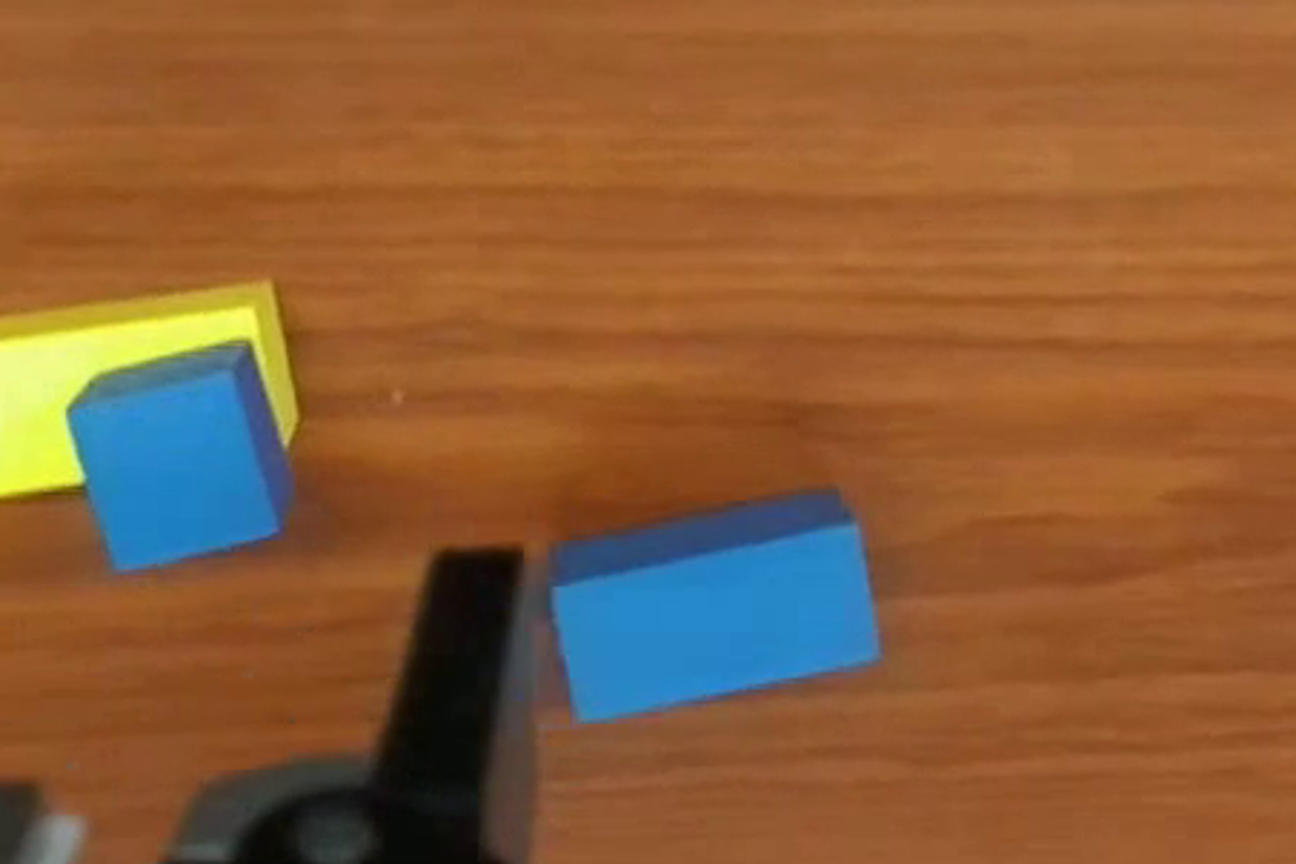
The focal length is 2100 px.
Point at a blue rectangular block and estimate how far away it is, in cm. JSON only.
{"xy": [173, 427], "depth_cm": 34.8}
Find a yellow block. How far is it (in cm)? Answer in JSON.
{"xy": [10, 361], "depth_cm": 37.5}
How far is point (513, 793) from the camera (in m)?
0.14
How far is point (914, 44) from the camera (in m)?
0.40
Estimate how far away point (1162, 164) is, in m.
0.41
